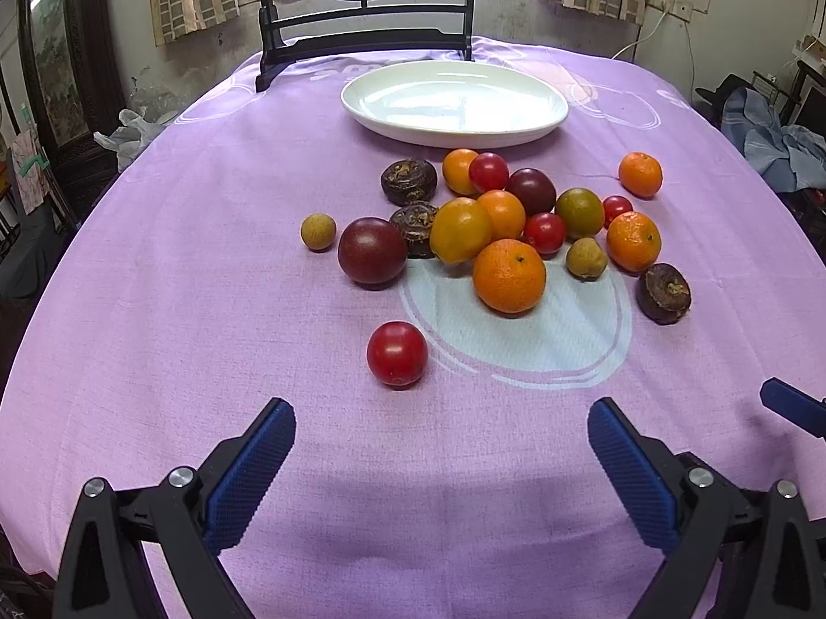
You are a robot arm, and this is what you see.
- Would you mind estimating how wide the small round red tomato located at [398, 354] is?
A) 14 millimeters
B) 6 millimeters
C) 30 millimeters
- C) 30 millimeters
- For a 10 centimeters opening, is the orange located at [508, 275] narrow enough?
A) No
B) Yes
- B) Yes
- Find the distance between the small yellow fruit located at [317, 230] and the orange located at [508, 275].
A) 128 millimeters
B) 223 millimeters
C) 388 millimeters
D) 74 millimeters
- A) 128 millimeters
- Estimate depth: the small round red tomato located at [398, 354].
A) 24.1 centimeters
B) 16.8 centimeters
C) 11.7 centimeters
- B) 16.8 centimeters
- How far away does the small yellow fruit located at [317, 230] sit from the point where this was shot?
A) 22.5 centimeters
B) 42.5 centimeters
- A) 22.5 centimeters
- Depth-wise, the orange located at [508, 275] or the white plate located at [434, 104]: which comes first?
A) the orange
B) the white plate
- A) the orange
